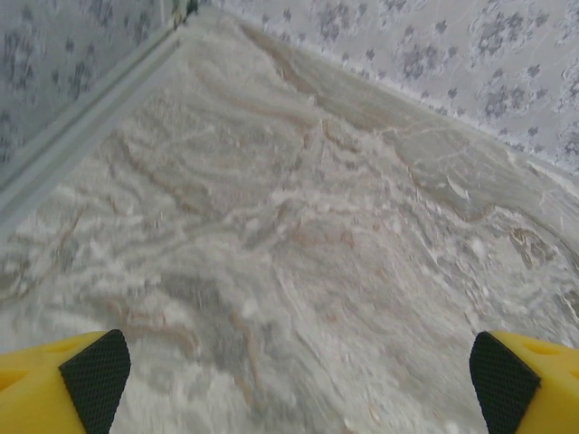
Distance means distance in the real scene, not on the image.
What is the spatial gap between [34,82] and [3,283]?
182 mm

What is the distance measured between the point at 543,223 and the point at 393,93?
0.755ft

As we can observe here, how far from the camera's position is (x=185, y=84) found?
368 mm

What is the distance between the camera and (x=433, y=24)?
39.3 cm

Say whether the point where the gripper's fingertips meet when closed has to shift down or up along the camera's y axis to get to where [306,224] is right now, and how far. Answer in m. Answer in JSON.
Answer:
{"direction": "up", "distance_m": 0.029}

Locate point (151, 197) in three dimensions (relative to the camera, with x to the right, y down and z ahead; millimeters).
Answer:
(-119, -17, 297)

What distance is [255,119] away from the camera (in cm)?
36.7

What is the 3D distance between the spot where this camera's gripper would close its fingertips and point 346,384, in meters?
0.194

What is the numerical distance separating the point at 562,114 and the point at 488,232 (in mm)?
189

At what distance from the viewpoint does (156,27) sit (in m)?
0.435

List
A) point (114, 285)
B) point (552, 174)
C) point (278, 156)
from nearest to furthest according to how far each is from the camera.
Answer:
point (114, 285), point (278, 156), point (552, 174)

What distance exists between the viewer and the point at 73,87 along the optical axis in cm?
35.5

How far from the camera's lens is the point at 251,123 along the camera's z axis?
1.190ft

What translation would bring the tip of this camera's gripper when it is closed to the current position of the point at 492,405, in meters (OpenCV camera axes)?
(0.046, 0.010, -0.008)

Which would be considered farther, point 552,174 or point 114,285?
point 552,174

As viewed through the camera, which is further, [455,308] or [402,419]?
[455,308]

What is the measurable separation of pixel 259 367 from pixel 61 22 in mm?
344

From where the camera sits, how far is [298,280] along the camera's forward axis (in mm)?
292

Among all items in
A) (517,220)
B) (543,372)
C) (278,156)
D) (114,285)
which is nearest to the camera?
(543,372)

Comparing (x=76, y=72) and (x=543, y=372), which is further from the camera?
(x=76, y=72)

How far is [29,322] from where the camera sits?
0.763 ft

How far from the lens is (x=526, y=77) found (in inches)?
15.82

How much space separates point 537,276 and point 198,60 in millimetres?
425

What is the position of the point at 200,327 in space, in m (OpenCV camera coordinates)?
(-0.068, 0.080, 0.256)

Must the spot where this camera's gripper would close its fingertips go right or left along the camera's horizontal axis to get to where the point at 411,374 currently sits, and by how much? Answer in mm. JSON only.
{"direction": "right", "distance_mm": 90}

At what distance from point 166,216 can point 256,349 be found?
0.129 m

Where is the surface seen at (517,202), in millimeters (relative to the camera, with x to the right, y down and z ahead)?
(255, -18, 401)
